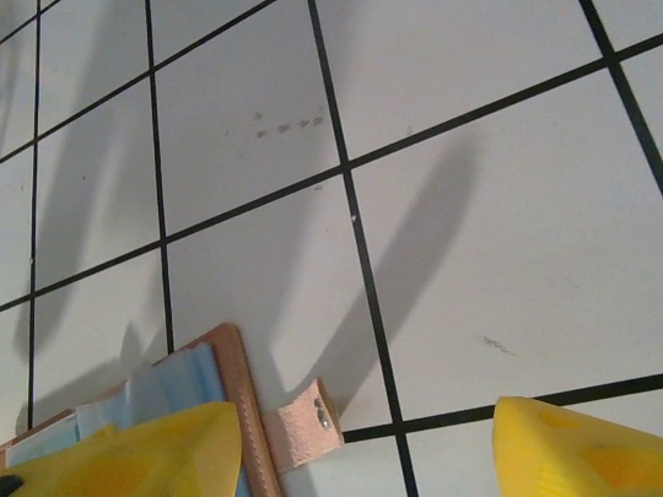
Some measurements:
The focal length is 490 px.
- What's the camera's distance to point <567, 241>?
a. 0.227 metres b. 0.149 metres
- b
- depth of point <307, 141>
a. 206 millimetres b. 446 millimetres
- a
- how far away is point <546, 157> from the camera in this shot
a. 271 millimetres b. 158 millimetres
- b
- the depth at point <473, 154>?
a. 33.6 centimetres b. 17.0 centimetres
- b
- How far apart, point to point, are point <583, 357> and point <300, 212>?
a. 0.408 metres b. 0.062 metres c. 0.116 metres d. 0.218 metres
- c
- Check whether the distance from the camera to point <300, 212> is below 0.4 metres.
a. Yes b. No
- a
